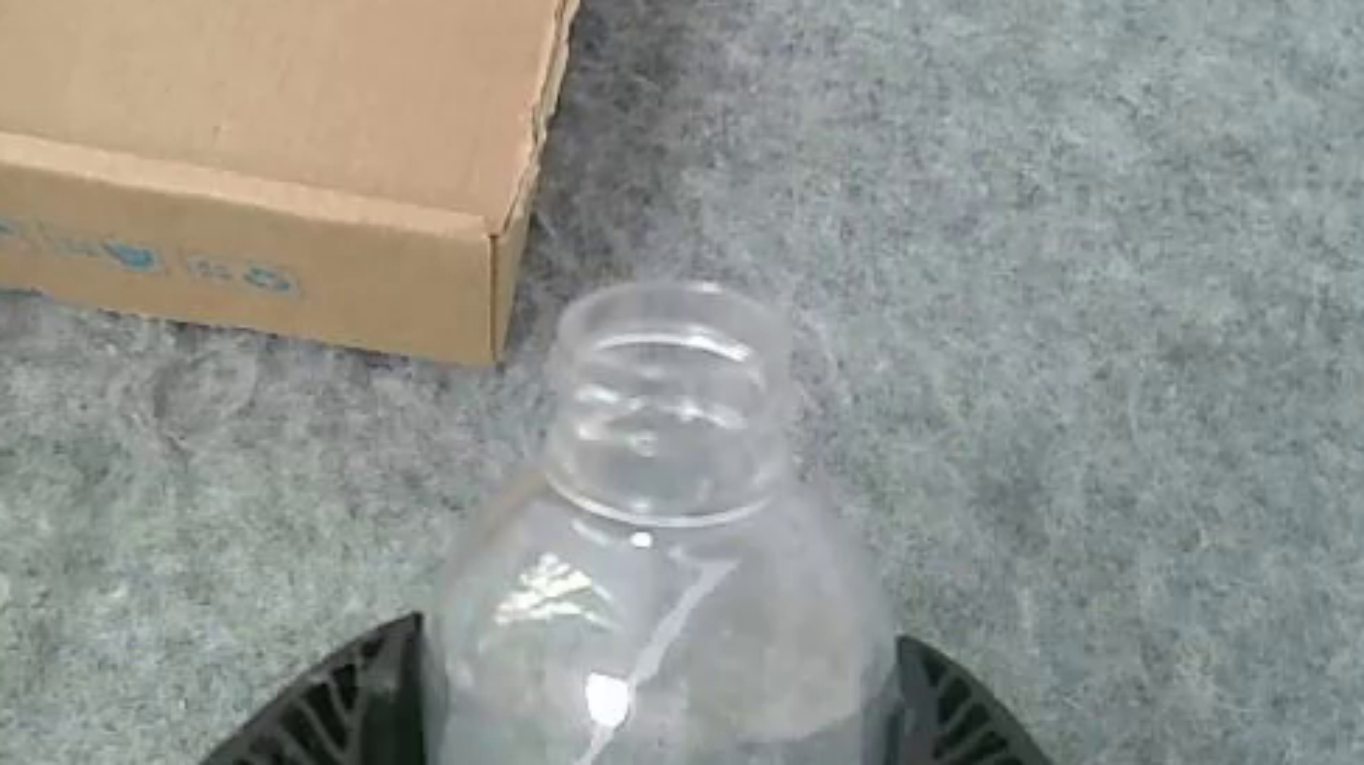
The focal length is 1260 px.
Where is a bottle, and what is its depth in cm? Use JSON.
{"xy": [656, 699], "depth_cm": 11.9}
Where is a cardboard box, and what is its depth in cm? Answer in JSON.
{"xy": [214, 57], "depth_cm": 26.1}
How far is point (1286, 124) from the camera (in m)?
0.271
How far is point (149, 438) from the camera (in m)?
0.236
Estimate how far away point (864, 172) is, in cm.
26.2
